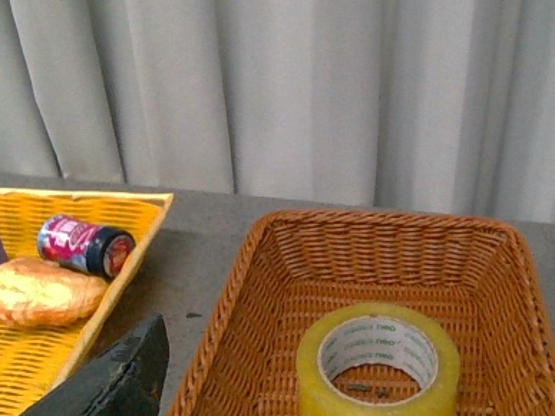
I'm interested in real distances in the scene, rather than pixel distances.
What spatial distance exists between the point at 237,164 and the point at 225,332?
321 millimetres

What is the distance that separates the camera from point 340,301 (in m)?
0.507

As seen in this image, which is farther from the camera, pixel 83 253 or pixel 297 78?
pixel 297 78

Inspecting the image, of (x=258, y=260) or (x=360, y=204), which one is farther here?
(x=360, y=204)

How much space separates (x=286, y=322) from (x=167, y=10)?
0.329 meters

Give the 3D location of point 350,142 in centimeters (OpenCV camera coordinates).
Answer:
(8.2, -7.3, 63.6)

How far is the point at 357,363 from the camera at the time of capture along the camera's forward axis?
43.8 cm

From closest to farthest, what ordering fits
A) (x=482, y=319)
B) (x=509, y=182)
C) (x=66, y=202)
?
(x=482, y=319) < (x=66, y=202) < (x=509, y=182)

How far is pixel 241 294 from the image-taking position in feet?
1.491

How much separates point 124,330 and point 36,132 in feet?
1.101

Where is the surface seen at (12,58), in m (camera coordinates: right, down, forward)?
(-0.297, -0.169, 0.677)

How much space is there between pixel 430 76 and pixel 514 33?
0.333 feet

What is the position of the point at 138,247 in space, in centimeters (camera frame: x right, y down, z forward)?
(-12.1, 3.5, 51.9)

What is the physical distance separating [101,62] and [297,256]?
0.335 meters

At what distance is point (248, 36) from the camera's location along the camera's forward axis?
61.4 centimetres

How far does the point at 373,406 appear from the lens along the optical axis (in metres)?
0.347

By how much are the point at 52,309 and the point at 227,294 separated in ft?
0.481

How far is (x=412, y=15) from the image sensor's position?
0.569m

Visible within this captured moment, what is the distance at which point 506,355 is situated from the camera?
410mm

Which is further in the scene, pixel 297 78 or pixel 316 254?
pixel 297 78

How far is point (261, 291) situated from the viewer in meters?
0.483

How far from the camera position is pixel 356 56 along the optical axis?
1.899 feet

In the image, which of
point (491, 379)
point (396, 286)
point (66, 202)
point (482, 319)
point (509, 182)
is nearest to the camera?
point (491, 379)
